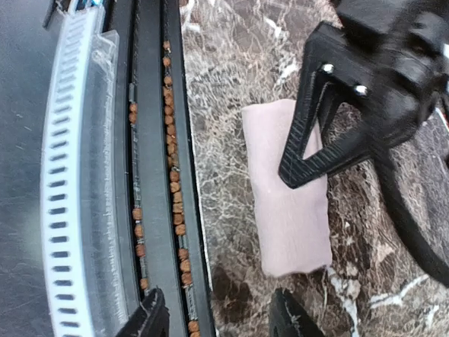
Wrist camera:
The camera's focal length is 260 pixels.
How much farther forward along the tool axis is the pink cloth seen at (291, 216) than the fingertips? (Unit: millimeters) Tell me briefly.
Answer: 51 millimeters ahead.
